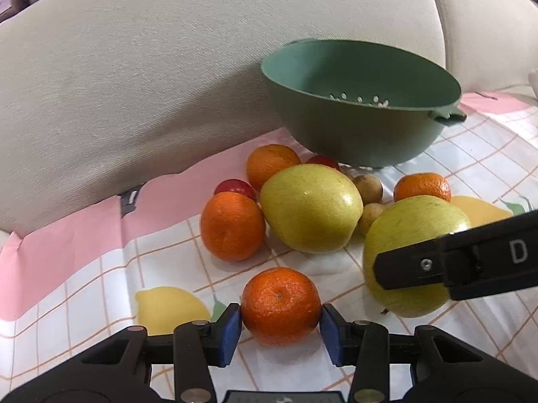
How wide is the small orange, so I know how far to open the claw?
Close to 0.039 m.

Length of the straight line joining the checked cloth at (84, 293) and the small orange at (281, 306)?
approx 0.176 m

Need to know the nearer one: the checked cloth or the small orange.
The small orange, it seems.

